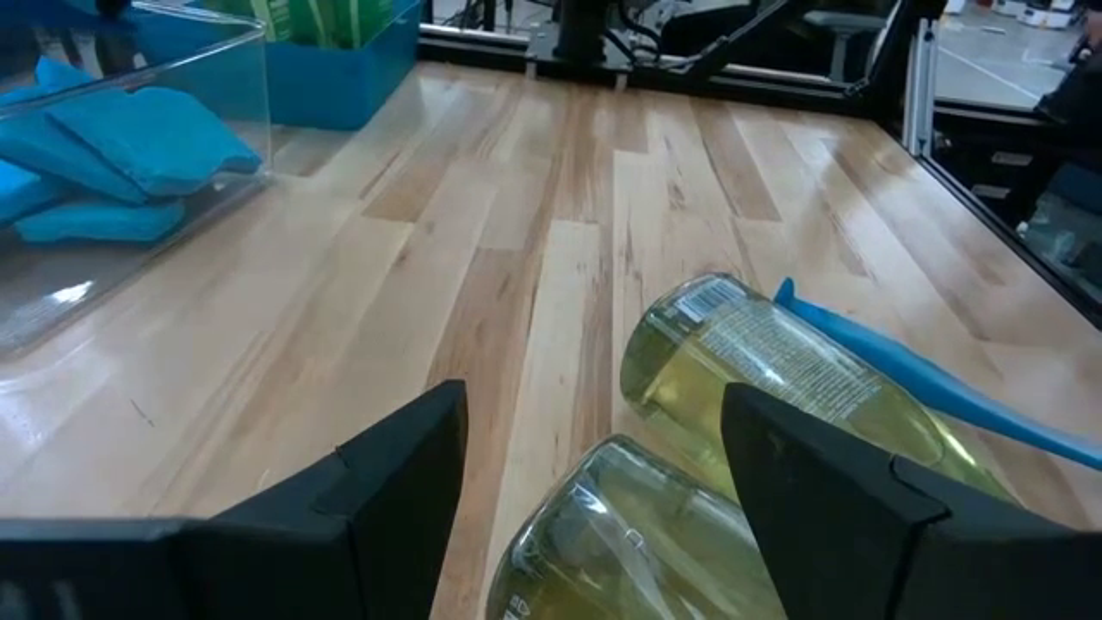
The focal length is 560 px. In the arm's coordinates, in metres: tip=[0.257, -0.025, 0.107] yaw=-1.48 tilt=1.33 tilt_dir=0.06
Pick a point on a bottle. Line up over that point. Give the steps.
Bottle: pixel (717, 336)
Spot straight below the gripper: (568, 567)
Offset right in the image ≈ 0.058 m
Offset up in the image ≈ 0.091 m
Image right, in the arm's axes = (cos(yaw), sin(yaw)) = (cos(-1.48), sin(-1.48)) = (0.091, -0.996)
Image up, in the arm's axes = (-sin(yaw), cos(yaw)) = (0.996, 0.091)
Move = offset right × image right + offset up × image up = 0.058 × (0.091, -0.996) + 0.091 × (0.996, 0.091) = (0.096, -0.049) m
Target = tip + move = (0.257, -0.025) + (0.096, -0.049) = (0.353, -0.074) m
Distance to move = √(0.096² + (-0.049)²) = 0.108 m
Lined up already (within 0.02 m)? 0.108 ≥ 0.02, so no
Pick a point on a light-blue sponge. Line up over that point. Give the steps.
Light-blue sponge: pixel (150, 130)
Spot straight below the gripper: (568, 567)
Offset right in the image ≈ -0.235 m
Offset up in the image ≈ 0.233 m
Image right, in the arm's axes = (cos(yaw), sin(yaw)) = (cos(-1.48), sin(-1.48)) = (0.091, -0.996)
Image up, in the arm's axes = (-sin(yaw), cos(yaw)) = (0.996, 0.091)
Move = offset right × image right + offset up × image up = -0.235 × (0.091, -0.996) + 0.233 × (0.996, 0.091) = (0.211, 0.255) m
Target = tip + move = (0.257, -0.025) + (0.211, 0.255) = (0.468, 0.230) m
Distance to move = √(0.211² + 0.255²) = 0.331 m
Lined up already (within 0.02 m)? 0.331 ≥ 0.02, so no
